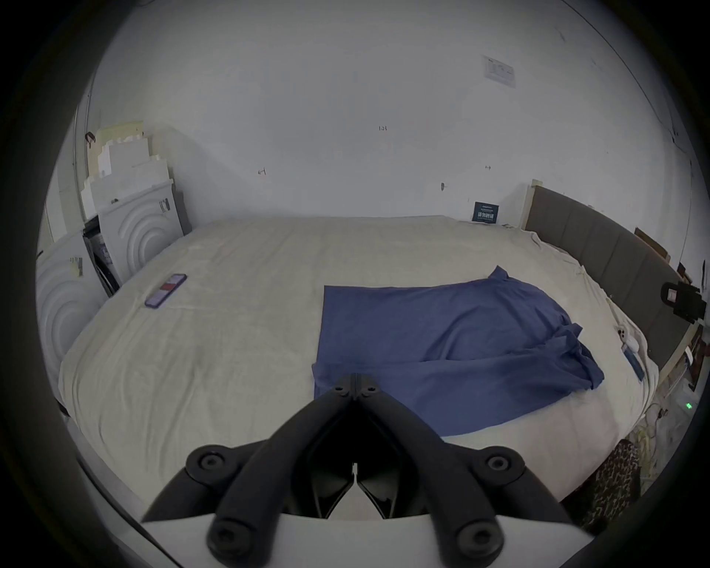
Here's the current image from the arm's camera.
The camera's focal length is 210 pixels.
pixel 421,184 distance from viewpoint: 39.4 inches
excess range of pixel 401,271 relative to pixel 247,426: 13.5 inches
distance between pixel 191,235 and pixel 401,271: 42.3 inches
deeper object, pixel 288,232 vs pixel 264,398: Pixel 288,232
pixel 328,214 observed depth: 43.5 inches
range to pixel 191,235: 34.6 inches
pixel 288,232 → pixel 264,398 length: 27.8 inches
